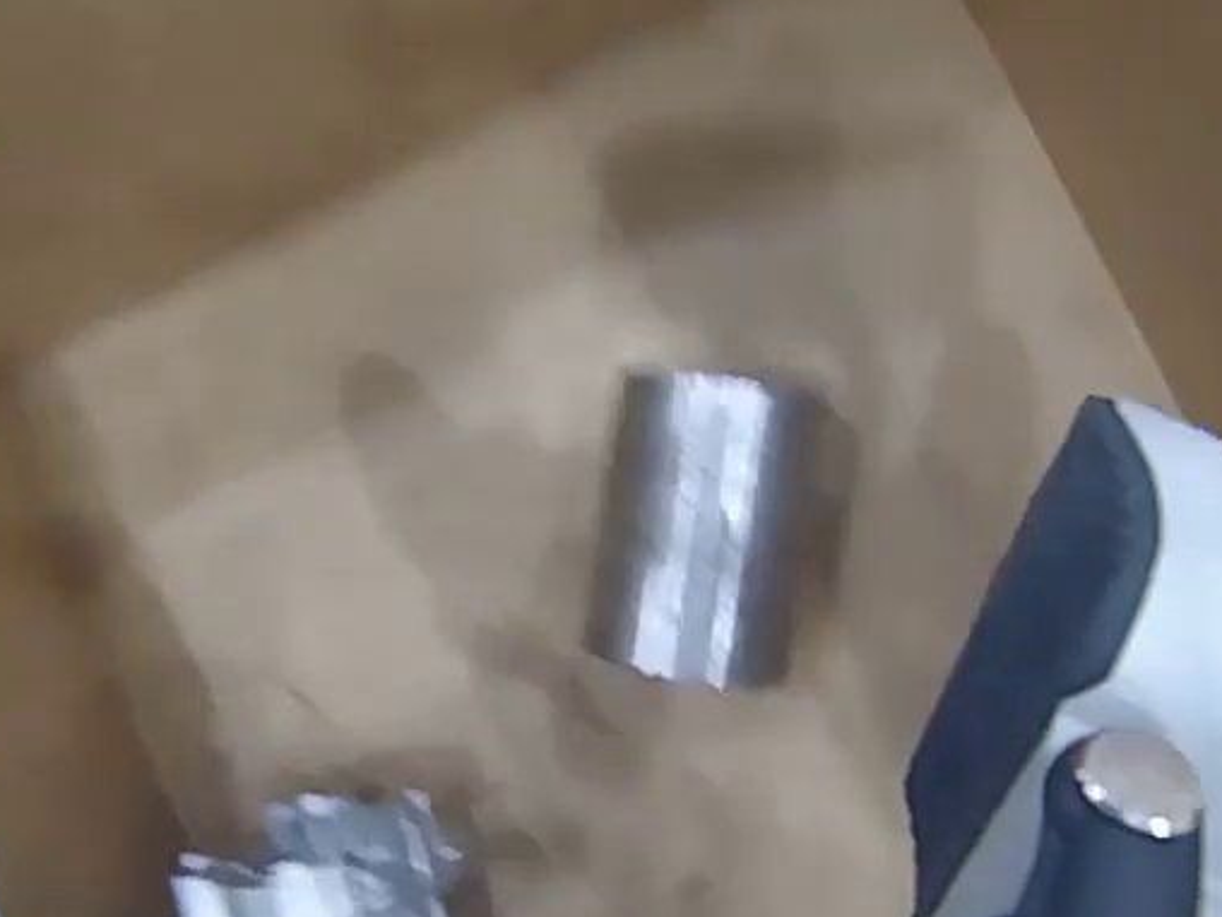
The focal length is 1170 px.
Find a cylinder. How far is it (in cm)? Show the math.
Pixel: (710, 511)
Edges: (688, 683), (734, 373)
Size in the image = sqrt((734 - 688)**2 + (683 - 373)**2) = 313 px
Real size ~ 5.3 cm
Distance = focal length * real size / size in the image = 1170 * 5.3 / 313 = 19.8 cm
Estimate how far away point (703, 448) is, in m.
0.198
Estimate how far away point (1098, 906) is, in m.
0.070
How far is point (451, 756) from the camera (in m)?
0.253
